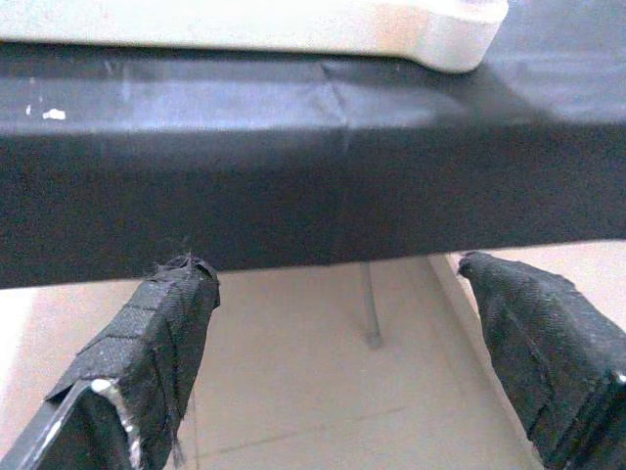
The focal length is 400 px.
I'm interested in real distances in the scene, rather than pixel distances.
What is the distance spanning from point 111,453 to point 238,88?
0.178 m

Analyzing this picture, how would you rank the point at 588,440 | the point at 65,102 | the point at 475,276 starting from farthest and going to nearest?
the point at 65,102
the point at 475,276
the point at 588,440

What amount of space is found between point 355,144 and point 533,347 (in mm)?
139

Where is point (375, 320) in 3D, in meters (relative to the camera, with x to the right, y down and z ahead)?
(0.136, 0.192, 0.885)

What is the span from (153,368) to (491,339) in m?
0.072

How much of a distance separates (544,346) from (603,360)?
0.012 metres

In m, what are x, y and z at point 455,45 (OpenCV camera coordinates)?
(0.081, -0.108, 0.226)

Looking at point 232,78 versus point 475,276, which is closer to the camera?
point 475,276

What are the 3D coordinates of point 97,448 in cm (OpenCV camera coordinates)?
(-3.3, 3.3, 6.0)

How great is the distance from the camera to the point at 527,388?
77mm

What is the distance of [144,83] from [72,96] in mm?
32

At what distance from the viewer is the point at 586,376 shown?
0.205ft

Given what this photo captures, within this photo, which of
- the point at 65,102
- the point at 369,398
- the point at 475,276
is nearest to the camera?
the point at 475,276

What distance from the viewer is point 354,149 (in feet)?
0.647

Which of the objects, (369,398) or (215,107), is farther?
(369,398)

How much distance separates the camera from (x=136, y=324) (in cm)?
6.9

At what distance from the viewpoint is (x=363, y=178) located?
0.209m

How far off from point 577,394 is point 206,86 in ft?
0.640

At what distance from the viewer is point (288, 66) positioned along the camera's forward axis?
22.1 cm

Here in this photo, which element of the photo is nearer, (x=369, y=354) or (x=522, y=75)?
(x=522, y=75)

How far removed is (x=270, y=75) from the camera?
213 millimetres

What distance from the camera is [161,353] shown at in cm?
7.1

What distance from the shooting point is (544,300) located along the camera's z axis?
0.248 feet
